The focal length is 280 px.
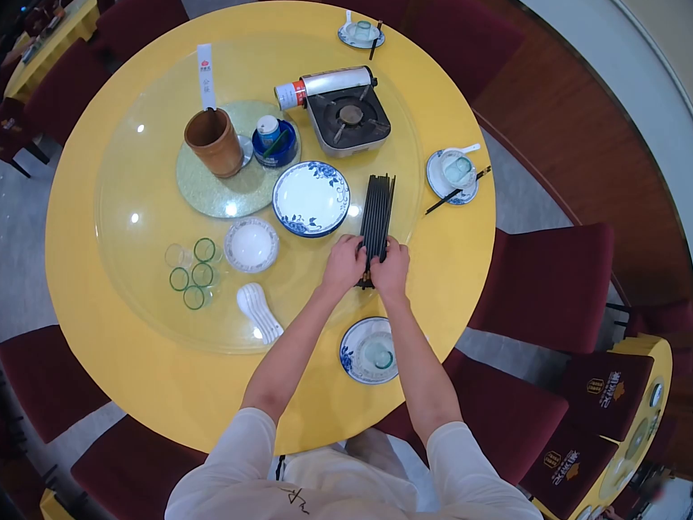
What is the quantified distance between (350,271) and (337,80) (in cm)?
45.9

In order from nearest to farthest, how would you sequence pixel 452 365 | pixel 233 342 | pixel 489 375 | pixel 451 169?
pixel 233 342, pixel 451 169, pixel 489 375, pixel 452 365

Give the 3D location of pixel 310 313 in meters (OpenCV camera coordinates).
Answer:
(-0.062, 0.091, 0.468)

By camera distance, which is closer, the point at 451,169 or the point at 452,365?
the point at 451,169

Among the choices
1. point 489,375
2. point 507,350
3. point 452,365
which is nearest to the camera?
point 489,375

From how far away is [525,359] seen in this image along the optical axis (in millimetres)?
1465

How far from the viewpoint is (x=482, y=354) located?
145.1 centimetres

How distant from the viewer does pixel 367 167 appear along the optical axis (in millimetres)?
663

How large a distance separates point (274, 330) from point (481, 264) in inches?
21.38

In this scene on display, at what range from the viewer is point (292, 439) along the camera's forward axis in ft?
1.950

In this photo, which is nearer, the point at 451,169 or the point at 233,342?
the point at 233,342

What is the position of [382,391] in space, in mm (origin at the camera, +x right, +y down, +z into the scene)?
(86, 325, 630)

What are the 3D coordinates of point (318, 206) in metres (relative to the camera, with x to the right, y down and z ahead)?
(-0.059, -0.113, 0.574)

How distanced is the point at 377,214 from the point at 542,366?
67.18 inches

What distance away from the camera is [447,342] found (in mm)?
648

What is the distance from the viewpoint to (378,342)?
0.598m

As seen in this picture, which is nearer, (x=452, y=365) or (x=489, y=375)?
(x=489, y=375)

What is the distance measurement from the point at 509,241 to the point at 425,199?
0.549 metres

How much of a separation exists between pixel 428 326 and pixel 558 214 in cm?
173.3

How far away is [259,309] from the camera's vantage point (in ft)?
1.868

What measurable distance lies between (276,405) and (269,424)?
0.173ft

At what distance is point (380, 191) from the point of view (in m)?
0.642

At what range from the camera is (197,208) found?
606 millimetres
